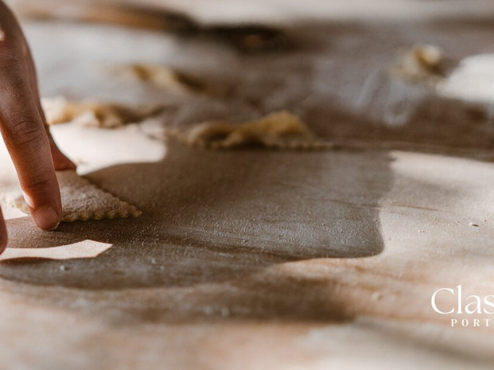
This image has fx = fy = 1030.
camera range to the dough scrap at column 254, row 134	48.2 cm
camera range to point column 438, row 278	37.3 cm
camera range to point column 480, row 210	41.8 cm
